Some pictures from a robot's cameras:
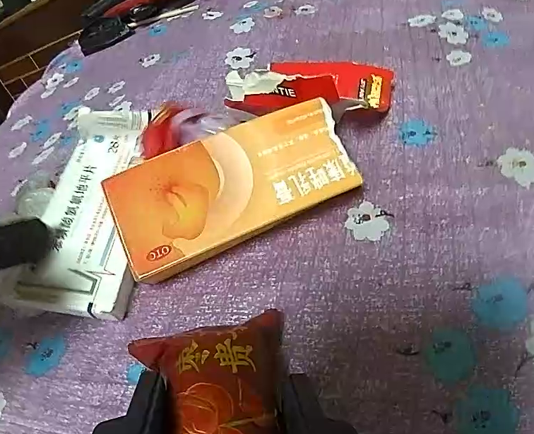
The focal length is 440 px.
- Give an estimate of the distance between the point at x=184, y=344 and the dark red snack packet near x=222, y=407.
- 1.0 inches
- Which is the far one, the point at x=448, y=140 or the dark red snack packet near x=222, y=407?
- the point at x=448, y=140
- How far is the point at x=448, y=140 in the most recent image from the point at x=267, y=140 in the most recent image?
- 3.6 inches
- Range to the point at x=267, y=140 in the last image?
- 7.0 inches
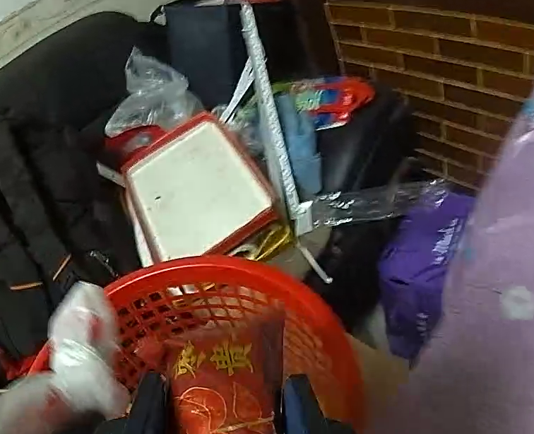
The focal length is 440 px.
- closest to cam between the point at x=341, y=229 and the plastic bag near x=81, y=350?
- the plastic bag near x=81, y=350
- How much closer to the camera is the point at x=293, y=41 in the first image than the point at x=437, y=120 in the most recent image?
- 24.1 inches
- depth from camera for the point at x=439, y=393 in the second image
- 8.0 inches
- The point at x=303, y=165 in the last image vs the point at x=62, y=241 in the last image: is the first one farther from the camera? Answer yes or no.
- yes
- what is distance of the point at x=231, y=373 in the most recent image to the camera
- 4.3 inches
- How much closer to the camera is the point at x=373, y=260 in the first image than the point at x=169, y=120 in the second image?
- 29.5 inches
